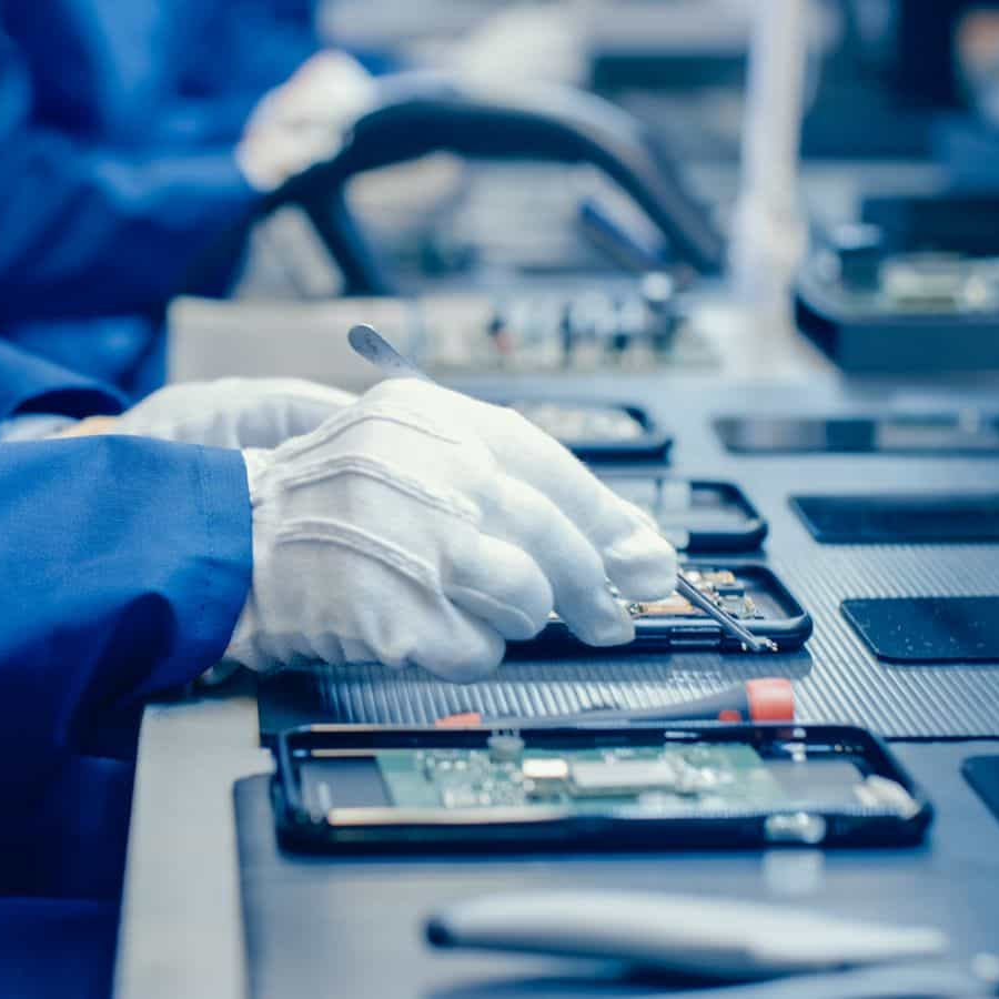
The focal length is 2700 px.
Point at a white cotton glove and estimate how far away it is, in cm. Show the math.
Location: (435, 540)
Endpoints: (254, 540), (666, 543)
Apparent size = √((666 − 254)² + (543 − 540)²) = 412 px
Real size ≈ 10.8 cm
Distance = focal length × real size ÷ apparent size = 2700 × 10.8 ÷ 412 = 70.8 cm
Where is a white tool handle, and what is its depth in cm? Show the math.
Location: (677, 931)
Endpoints: (429, 921), (944, 949)
Apparent size = √((944 − 429)² + (949 − 921)²) = 516 px
Real size ≈ 11.0 cm
Distance = focal length × real size ÷ apparent size = 2700 × 11.0 ÷ 516 = 57.6 cm
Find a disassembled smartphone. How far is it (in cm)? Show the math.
Location: (588, 788)
Endpoints: (274, 788), (924, 798)
Apparent size = √((924 − 274)² + (798 − 788)²) = 650 px
Real size ≈ 15.4 cm
Distance = focal length × real size ÷ apparent size = 2700 × 15.4 ÷ 650 = 64.0 cm
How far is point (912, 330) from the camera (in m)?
1.027
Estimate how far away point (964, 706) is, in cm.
69.9
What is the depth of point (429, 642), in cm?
69.8
